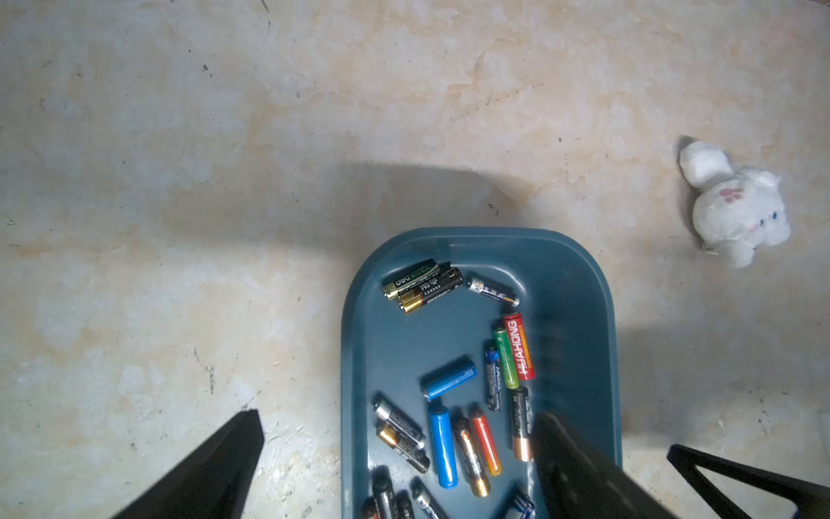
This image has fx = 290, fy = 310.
### Please estimate how far the blue battery at (439, 415) lies ahead of the gripper tips along its pointing axis. I need it in millimetres. A rough figure will do. Don't use digits.
Seventy-five millimetres.

### You're trying to reach the blue battery at (439, 415). Move left or right?
Right.

### Give me the in-plane correction for aiming the gripper at the small white plush at (739, 215). I need it in millimetres. A rough figure will do. Don't use digits.
Two hundred eighty-three millimetres right, then nine millimetres up.

### What's the remaining forward stroke to the small white plush at (739, 215), in millimetres? A rough figure will do. Don't use digits.
One hundred seventy-three millimetres.

